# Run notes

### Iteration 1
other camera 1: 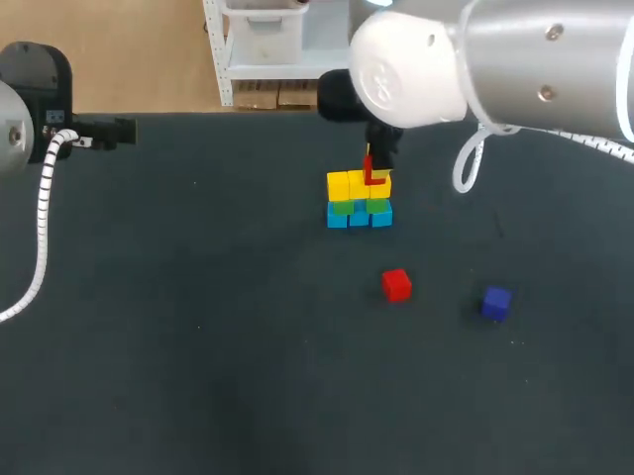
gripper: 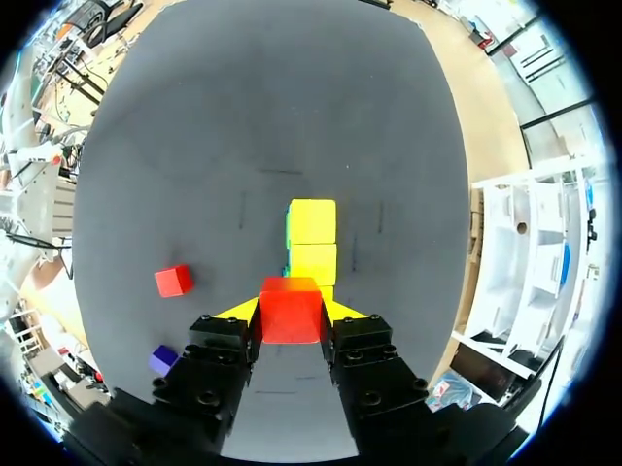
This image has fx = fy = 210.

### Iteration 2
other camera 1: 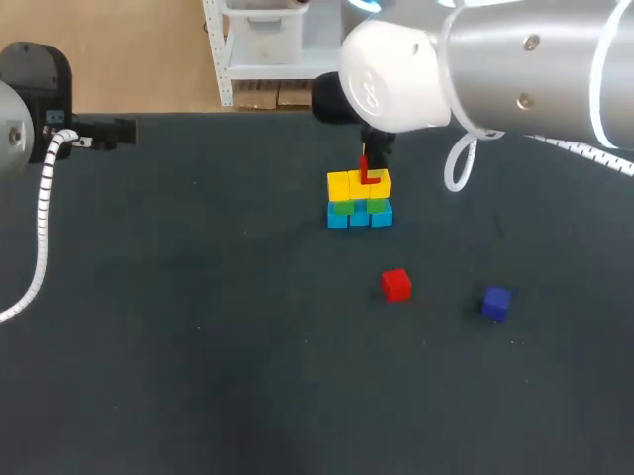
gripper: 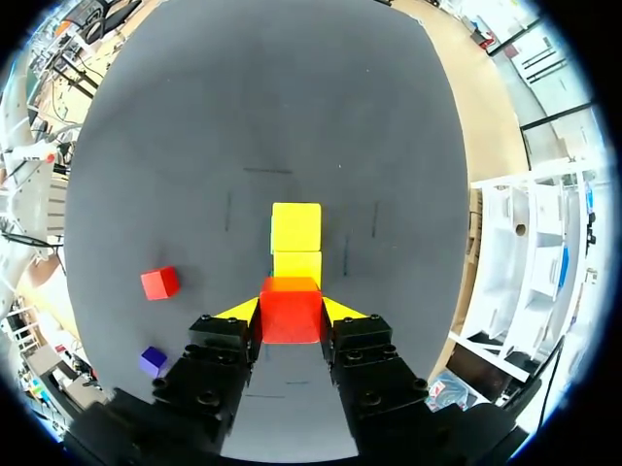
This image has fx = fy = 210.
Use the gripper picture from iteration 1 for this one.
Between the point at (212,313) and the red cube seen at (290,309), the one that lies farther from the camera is the point at (212,313).
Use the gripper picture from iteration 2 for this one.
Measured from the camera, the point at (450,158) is 232 millimetres away.
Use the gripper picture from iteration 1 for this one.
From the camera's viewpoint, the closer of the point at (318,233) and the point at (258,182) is the point at (318,233).
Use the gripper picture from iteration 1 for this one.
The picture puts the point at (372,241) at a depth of 230 millimetres.
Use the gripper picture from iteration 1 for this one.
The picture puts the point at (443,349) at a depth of 241 millimetres.
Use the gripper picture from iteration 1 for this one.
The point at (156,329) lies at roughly 206 millimetres from the camera.
